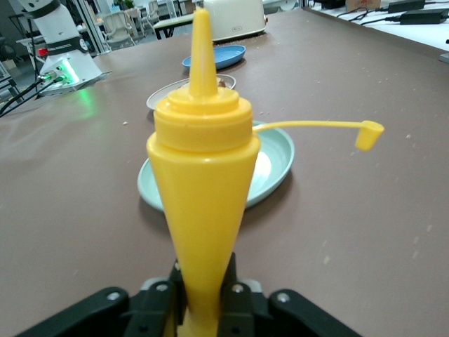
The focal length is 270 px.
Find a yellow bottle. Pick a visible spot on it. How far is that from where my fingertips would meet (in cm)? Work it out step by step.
Where the fingertips would meet: pixel (208, 268), depth: about 16.4 cm
Yellow bottle: pixel (203, 147), depth: about 9.0 cm
Forward = object depth - fingertip depth = 9.0 - 16.4 = -7.4 cm
Right of the fingertips: about 0.3 cm
Down from the fingertips: about -6.7 cm
Total distance = sqrt(forward^2 + right^2 + down^2) = sqrt((-7.4)^2 + 0.3^2 + (-6.7)^2) = 10.0 cm
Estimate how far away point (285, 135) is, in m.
0.353
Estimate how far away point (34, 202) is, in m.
0.395
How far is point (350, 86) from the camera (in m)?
0.512
